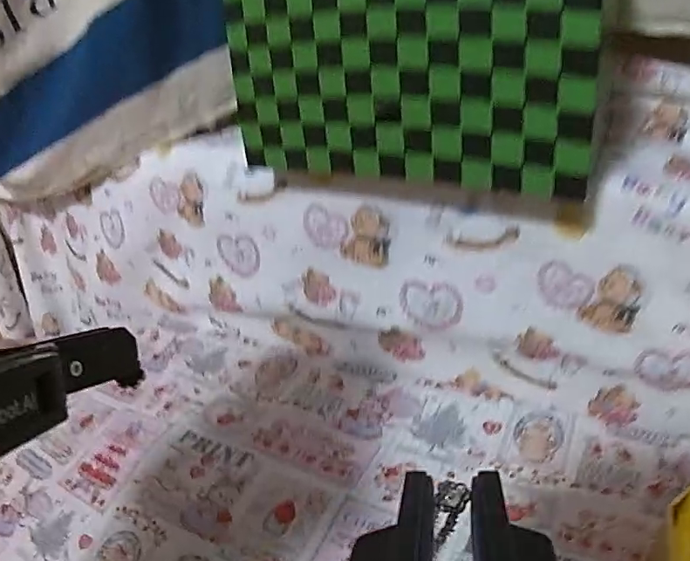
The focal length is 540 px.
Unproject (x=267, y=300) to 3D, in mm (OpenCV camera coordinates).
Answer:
(-51, 12, 350)

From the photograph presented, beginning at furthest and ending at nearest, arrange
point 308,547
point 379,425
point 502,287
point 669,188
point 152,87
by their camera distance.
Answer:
point 152,87 > point 379,425 > point 502,287 > point 308,547 > point 669,188

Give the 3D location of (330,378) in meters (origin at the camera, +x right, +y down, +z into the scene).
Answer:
(-0.010, 0.062, 0.338)

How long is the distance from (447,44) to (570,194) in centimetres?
7.9

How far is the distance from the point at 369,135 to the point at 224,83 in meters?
0.15

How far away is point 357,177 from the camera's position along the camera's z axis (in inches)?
10.88

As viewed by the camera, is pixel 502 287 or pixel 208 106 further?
pixel 208 106

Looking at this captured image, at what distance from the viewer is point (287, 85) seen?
24.4 centimetres

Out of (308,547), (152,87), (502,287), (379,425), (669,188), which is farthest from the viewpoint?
(152,87)

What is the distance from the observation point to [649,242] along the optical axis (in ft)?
0.70

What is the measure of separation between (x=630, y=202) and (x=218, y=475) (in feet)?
0.82

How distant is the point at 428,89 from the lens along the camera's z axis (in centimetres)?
21.1

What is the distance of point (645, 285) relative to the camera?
0.737 ft

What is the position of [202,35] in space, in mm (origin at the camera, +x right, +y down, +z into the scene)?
(-95, -155, 307)

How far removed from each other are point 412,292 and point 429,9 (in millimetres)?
154

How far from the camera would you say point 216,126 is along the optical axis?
353mm

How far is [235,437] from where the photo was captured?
0.30 meters

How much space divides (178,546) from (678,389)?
0.27 metres

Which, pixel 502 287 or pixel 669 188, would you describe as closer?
pixel 669 188

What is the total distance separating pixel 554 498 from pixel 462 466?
5.2 cm

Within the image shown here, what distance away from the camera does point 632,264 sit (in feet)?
0.73

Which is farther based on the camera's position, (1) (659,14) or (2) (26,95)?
(2) (26,95)

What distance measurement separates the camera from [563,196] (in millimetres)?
205
